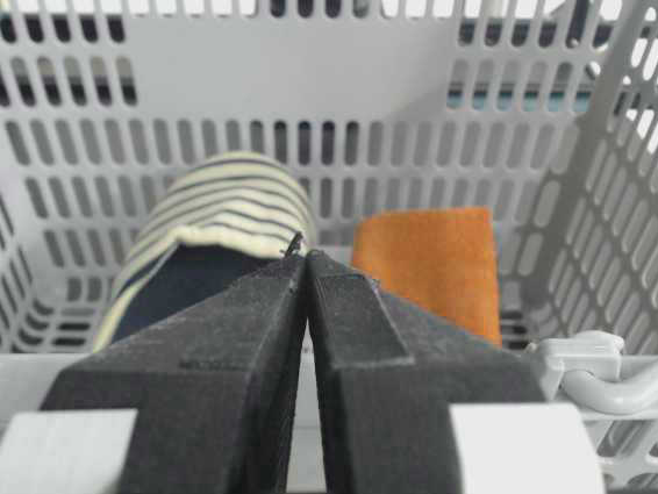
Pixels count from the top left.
(1) Measure point (592, 265) to point (374, 92), straight line. Give it in inches. No need to be exact.
Solution: 7 in.
(2) Depth of the tall slotted walls near (313, 92) from the viewer in inches? No need to be exact.
Solution: 19 in.
(3) If I'm looking through this camera, how far away is point (231, 27) in inches? No need to be exact.
Solution: 17 in.
(4) How much distance separates the camera from point (135, 302) in inches? No need to be exact.
Solution: 16 in.
